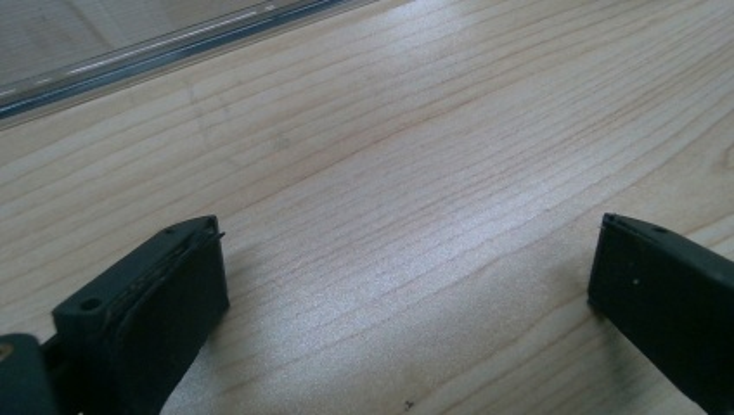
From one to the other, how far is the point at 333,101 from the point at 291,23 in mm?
42

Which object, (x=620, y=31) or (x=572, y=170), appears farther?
(x=620, y=31)

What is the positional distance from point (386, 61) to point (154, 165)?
0.275 feet

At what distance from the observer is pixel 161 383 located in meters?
0.065

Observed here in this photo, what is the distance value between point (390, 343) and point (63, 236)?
0.095 metres

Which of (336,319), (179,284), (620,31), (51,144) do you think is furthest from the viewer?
(620,31)

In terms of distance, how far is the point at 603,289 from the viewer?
0.275 ft

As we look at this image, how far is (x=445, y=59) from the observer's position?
132mm

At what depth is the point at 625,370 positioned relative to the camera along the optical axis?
0.087 meters

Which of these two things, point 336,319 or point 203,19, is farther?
point 203,19

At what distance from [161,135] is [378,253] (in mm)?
79

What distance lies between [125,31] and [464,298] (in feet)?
0.501

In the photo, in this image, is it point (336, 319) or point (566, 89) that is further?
point (566, 89)

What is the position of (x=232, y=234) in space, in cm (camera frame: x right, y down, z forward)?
(-3.7, 0.8, 10.4)

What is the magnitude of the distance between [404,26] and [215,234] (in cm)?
10.6

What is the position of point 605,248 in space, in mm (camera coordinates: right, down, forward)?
(52, 9, 80)

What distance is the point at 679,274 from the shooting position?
65 millimetres

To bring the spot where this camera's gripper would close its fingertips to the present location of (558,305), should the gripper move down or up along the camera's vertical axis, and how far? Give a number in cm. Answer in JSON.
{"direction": "down", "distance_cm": 1.8}

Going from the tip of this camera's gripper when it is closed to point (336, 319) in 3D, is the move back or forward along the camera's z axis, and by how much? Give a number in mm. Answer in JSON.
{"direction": "back", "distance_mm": 19}

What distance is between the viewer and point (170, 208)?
108 millimetres

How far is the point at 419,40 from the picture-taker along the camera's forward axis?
137mm

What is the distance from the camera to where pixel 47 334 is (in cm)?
9.2

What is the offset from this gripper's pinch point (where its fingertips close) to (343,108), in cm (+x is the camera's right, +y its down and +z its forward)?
(-1.8, -3.9, 1.1)

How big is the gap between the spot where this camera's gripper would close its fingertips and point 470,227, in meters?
0.020

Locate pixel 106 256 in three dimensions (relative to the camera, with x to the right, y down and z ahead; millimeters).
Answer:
(-70, 14, 101)

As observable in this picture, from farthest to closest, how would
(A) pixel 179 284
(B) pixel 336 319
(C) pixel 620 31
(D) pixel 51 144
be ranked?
(C) pixel 620 31 > (D) pixel 51 144 > (B) pixel 336 319 > (A) pixel 179 284

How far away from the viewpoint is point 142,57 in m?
0.132
